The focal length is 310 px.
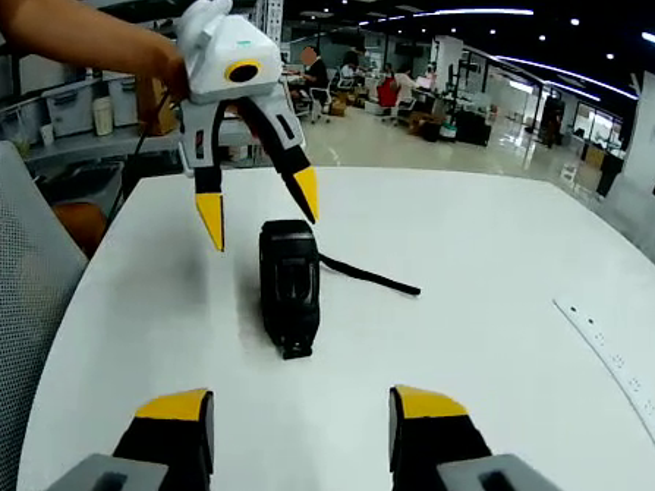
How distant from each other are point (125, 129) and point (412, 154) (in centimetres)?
316.4

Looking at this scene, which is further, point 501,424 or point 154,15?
point 154,15

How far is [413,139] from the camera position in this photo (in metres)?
4.17

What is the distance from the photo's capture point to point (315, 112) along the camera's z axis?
4305 mm

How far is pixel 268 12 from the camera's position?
2.468ft

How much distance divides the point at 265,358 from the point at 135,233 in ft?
0.87

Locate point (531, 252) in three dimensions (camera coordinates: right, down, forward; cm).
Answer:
(33.9, 1.3, 43.4)

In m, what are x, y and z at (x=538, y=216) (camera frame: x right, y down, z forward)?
(0.475, -0.064, 0.575)

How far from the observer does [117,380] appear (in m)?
0.19

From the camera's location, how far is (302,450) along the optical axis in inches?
6.88

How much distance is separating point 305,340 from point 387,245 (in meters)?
0.20

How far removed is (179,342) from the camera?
9.25 inches

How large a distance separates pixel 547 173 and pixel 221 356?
465.1 centimetres

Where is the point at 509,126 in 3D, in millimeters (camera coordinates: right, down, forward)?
(3382, -2151, 4685)

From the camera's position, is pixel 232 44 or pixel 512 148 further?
pixel 512 148

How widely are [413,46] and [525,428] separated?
21.721 feet

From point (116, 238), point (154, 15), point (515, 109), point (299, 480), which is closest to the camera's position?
point (299, 480)

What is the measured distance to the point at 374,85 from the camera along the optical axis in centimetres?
507.1

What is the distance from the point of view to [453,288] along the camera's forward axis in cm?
33.9

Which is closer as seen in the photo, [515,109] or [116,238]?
[116,238]

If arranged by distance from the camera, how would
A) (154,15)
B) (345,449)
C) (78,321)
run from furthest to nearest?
(154,15)
(78,321)
(345,449)

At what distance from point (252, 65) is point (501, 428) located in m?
0.34

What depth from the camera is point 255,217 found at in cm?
42.3
